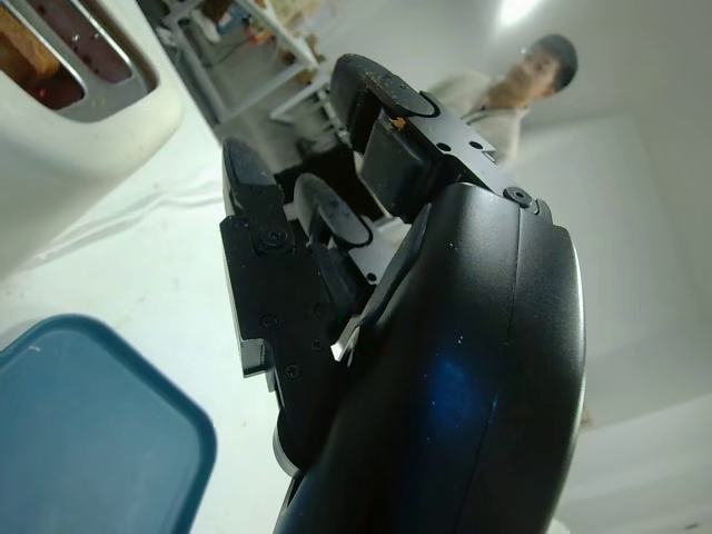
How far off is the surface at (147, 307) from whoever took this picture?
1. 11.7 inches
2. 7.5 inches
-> 1
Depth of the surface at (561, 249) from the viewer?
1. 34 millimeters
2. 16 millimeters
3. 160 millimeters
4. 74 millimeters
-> 4
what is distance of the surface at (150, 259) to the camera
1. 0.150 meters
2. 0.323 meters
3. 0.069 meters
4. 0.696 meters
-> 2
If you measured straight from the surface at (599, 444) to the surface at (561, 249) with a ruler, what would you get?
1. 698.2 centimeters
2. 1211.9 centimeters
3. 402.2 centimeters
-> 3
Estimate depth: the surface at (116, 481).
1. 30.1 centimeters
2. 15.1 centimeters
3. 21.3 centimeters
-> 3
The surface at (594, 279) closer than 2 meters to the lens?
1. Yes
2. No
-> 2
